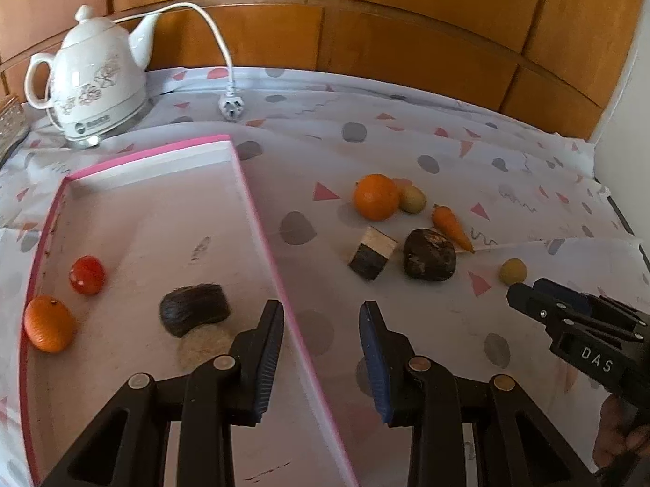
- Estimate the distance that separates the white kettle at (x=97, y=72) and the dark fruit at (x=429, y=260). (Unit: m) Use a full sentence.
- From the white kettle at (x=97, y=72) to the dark fruit at (x=429, y=260) it is 0.417 m.
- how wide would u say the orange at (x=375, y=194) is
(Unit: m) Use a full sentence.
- To fit around the orange at (x=375, y=194), the fingers should spread 0.040 m.
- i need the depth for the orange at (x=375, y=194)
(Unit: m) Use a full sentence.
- The orange at (x=375, y=194) is at a depth of 0.234 m.
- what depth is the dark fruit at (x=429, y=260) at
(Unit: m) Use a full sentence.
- From where the picture was taken, the dark fruit at (x=429, y=260) is about 0.205 m away.
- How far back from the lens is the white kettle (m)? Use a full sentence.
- The white kettle has a depth from the camera of 0.230 m.
